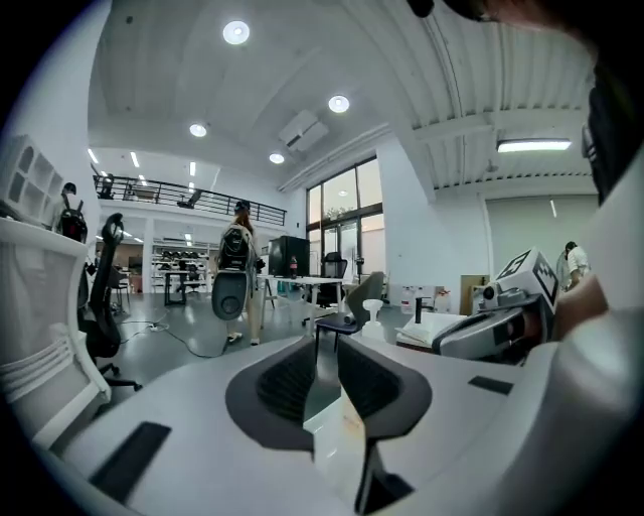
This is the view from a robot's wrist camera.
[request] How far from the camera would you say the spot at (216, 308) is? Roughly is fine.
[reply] ~1.1 metres
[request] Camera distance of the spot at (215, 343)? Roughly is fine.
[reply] ~1.4 metres
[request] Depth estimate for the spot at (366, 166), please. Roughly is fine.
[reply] ~4.5 metres
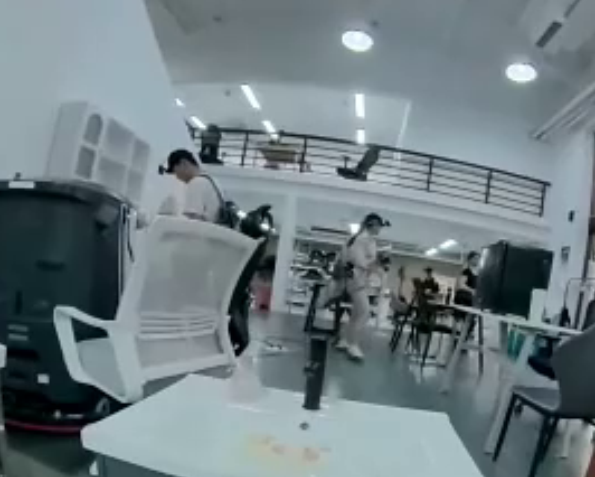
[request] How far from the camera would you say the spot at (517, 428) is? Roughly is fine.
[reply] ~1.7 metres
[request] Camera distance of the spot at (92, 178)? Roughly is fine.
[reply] ~2.8 metres
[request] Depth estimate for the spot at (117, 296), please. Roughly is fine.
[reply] ~1.6 metres
